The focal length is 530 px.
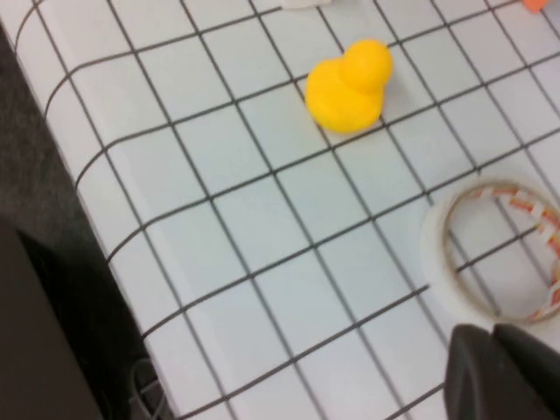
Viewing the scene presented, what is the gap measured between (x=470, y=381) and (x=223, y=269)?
19.5 cm

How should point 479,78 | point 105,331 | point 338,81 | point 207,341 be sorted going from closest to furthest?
point 207,341
point 338,81
point 479,78
point 105,331

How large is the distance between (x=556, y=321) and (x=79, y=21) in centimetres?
31.6

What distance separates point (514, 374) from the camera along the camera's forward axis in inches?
3.52

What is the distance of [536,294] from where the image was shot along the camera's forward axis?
309 millimetres

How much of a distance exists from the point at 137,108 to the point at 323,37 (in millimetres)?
127

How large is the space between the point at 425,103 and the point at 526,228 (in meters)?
0.098

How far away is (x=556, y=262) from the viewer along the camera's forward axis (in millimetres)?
313

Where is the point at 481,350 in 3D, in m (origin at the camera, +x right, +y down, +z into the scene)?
(0.038, 0.025, 0.098)

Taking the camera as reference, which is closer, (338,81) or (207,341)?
(207,341)

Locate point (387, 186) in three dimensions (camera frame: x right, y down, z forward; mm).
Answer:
(67, -17, 313)

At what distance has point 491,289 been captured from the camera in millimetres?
305

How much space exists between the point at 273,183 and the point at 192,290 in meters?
0.076

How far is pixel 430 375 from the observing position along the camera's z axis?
282 millimetres

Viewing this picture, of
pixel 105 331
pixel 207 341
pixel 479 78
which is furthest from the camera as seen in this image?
pixel 105 331

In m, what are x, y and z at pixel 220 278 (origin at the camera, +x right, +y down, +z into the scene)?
(-0.027, 0.033, 0.277)

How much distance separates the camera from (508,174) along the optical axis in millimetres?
331

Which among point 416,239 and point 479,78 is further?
point 479,78

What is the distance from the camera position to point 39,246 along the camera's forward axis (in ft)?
3.477

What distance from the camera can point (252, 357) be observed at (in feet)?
0.878

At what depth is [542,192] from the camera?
31.4cm

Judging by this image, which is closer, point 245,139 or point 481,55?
point 245,139

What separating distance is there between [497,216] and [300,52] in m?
0.156
